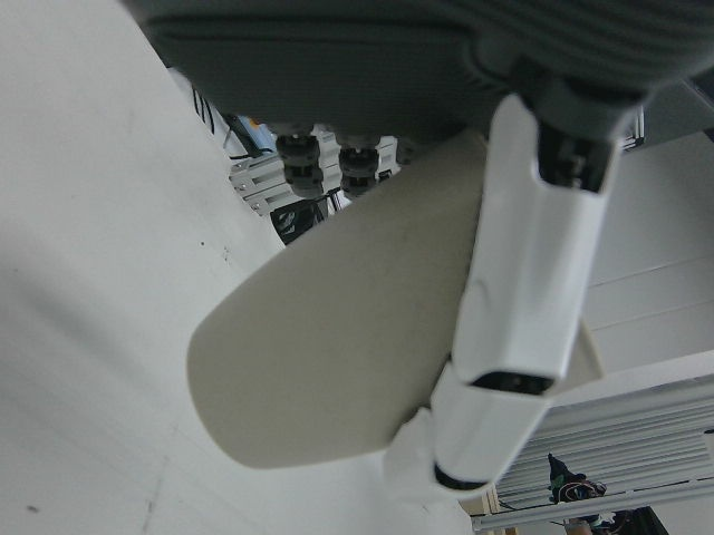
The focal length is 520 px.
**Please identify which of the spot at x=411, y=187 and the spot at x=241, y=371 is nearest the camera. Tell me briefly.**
Looks like the spot at x=411, y=187.

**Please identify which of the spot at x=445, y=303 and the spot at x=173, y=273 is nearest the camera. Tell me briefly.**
Looks like the spot at x=445, y=303.

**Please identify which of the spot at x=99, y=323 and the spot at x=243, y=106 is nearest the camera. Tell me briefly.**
Looks like the spot at x=243, y=106.

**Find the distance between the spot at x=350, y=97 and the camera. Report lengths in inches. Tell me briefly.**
About 3.4 inches from the camera.

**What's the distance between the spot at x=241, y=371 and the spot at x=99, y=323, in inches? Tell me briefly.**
About 10.6 inches.

